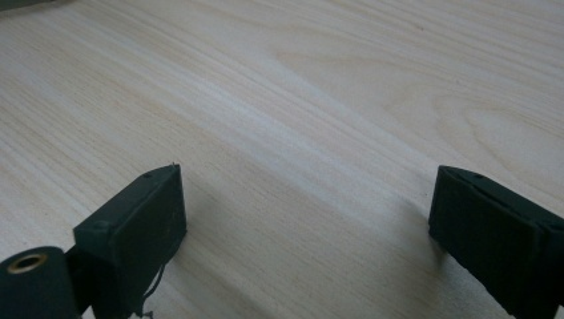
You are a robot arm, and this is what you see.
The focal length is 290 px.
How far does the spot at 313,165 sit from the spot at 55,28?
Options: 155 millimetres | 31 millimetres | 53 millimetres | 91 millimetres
155 millimetres
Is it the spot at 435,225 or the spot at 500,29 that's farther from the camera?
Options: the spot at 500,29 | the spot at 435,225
the spot at 500,29
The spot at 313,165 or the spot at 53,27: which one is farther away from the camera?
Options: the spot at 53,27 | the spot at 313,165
the spot at 53,27
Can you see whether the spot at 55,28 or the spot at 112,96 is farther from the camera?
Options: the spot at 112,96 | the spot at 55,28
the spot at 55,28
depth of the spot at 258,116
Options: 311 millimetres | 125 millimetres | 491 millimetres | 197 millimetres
125 millimetres
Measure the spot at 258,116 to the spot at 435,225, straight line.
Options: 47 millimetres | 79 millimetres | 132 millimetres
79 millimetres
